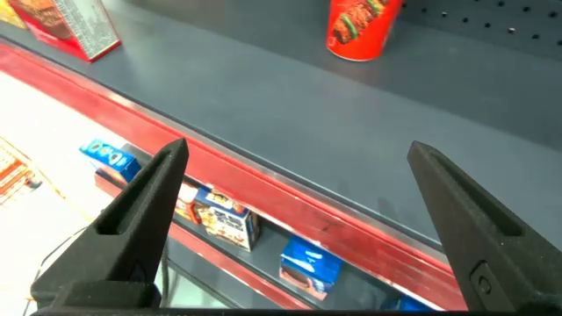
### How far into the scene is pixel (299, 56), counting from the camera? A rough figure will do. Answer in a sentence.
The z-distance from the camera to pixel (299, 56) is 35 cm.

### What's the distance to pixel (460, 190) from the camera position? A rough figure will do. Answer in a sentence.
The range from the camera to pixel (460, 190) is 9 cm.

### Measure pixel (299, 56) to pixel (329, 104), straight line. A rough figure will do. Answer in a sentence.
Taking depth into account, pixel (299, 56) and pixel (329, 104) are 8 cm apart.

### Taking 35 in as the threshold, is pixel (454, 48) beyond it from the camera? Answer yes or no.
No.

